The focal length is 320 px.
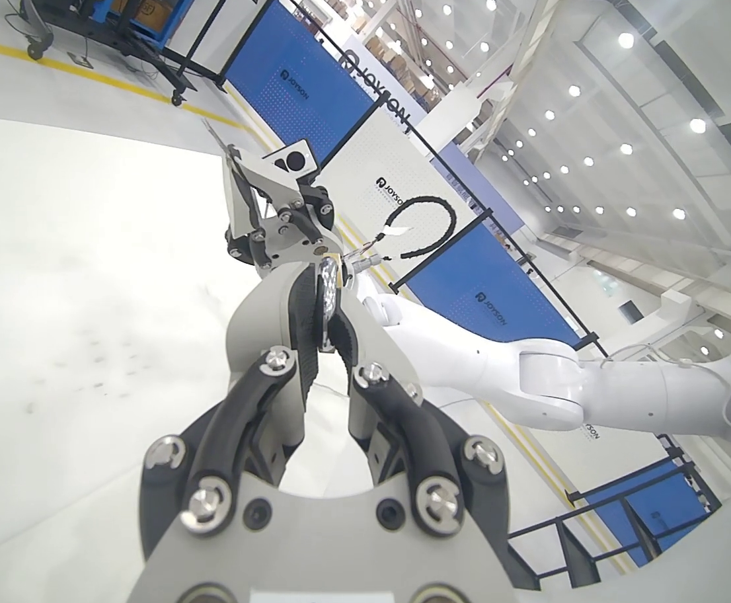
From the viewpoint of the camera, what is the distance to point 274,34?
2.744 metres

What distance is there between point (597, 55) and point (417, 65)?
3.215m

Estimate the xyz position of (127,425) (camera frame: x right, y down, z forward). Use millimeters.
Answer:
(-204, 107, 247)

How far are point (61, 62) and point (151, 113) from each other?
495 mm

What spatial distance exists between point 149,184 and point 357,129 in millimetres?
2837

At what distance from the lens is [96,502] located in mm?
203

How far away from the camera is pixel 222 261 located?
47.1 centimetres

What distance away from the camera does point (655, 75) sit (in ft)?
13.295

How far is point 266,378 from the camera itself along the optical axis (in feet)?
0.260

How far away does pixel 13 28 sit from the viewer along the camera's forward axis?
1.212 m

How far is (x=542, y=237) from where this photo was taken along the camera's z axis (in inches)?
283.11

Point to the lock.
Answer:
(329, 278)

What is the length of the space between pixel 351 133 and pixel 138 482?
3153 millimetres

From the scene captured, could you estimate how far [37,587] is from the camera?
154 mm

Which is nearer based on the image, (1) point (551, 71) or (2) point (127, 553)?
(2) point (127, 553)

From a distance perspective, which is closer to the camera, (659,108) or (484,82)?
(659,108)

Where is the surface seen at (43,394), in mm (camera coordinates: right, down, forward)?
(-247, 73, 209)

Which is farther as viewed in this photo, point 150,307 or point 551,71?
point 551,71
